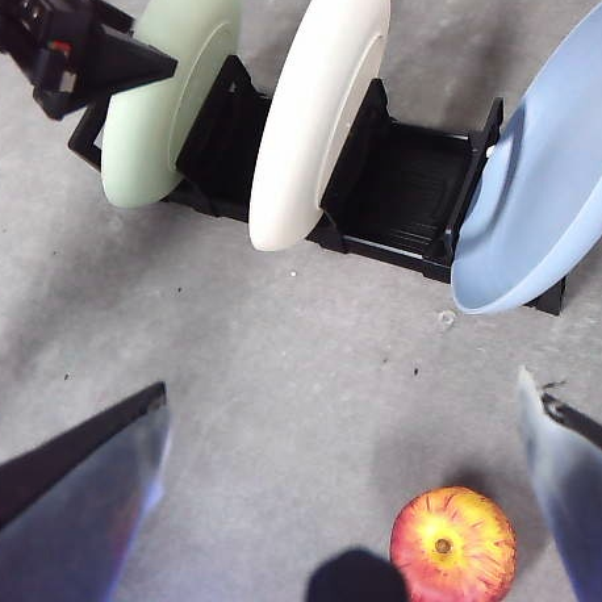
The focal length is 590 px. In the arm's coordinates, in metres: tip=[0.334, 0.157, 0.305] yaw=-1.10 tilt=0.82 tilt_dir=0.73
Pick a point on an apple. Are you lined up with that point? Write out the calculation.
Apple: pixel (455, 544)
Where the gripper would land if lowered vertically: (450, 491)
Gap right in the image: about 0.001 m
Gap up in the image: about -0.027 m
Image right, in the arm's axes = (cos(yaw), sin(yaw)) = (cos(-1.10), sin(-1.10)) = (0.454, -0.891)
Image up, in the arm's axes = (-sin(yaw), cos(yaw)) = (0.891, 0.454)
Move = gap right * image right + gap up * image up = 0.001 * (0.454, -0.891) + (-0.027) * (0.891, 0.454) = (-0.024, -0.013) m
New position = tip + move = (0.334, 0.157) + (-0.024, -0.013) = (0.310, 0.144) m
Length of the move = sqrt((-0.024)^2 + (-0.013)^2) = 0.027 m
Lined up (within 0.02 m)? 0.027 >= 0.02, so no
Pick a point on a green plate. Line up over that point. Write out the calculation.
Green plate: pixel (168, 90)
Where the gripper would land if lowered vertically: (450, 491)
Gap right in the image: about -0.161 m
Gap up in the image: about 0.247 m
Image right, in the arm's axes = (cos(yaw), sin(yaw)) = (cos(-1.10), sin(-1.10)) = (0.454, -0.891)
Image up, in the arm's axes = (-sin(yaw), cos(yaw)) = (0.891, 0.454)
Move = gap right * image right + gap up * image up = -0.161 * (0.454, -0.891) + 0.247 * (0.891, 0.454) = (0.147, 0.256) m
New position = tip + move = (0.334, 0.157) + (0.147, 0.256) = (0.481, 0.413) m
Length of the move = sqrt(0.147^2 + 0.256^2) = 0.295 m
Lined up to begin with (within 0.02 m)? 0.295 >= 0.02, so no
